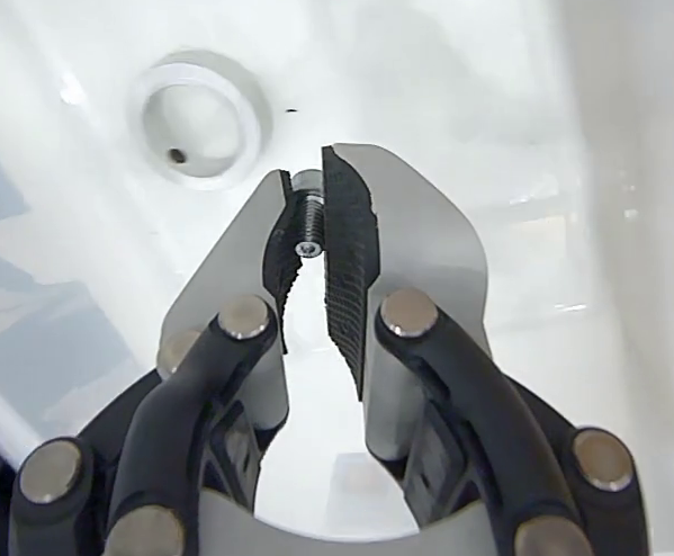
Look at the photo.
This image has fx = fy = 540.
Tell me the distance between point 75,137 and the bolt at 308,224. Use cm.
distance from point 75,137 to the bolt at 308,224 is roughly 14 centimetres
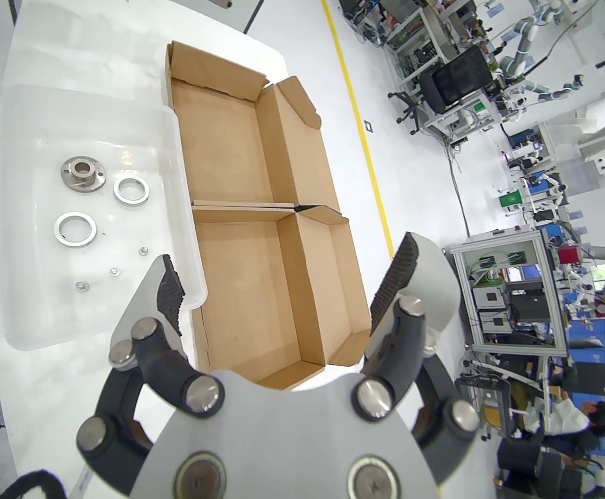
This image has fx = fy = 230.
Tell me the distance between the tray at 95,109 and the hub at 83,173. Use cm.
distance from the tray at 95,109 to the hub at 83,173 is roughly 10 centimetres
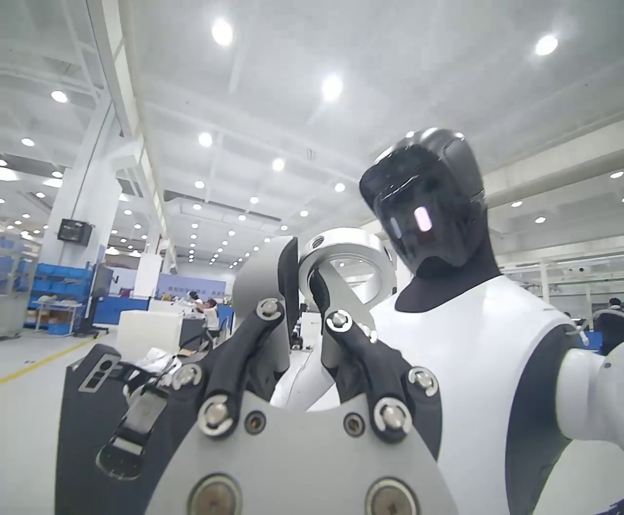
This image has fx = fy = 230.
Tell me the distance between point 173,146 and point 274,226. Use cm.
distance from point 173,146 to point 274,226 is roughly 386 centimetres
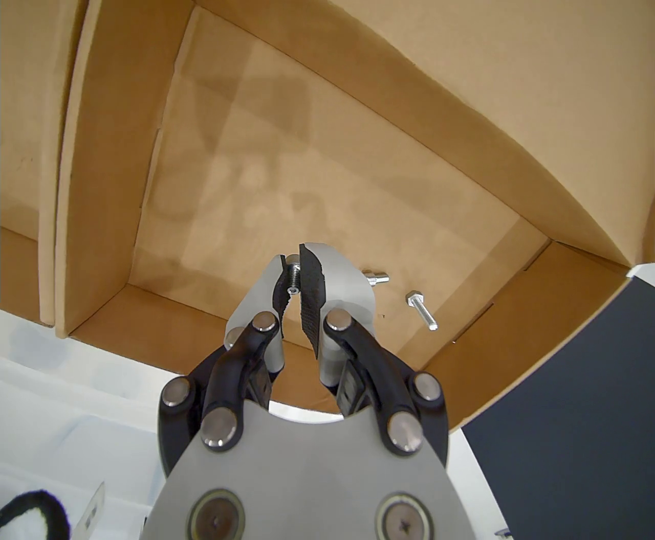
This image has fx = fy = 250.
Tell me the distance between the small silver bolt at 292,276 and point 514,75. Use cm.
distance from the small silver bolt at 292,276 to point 514,75 is roughly 14 centimetres
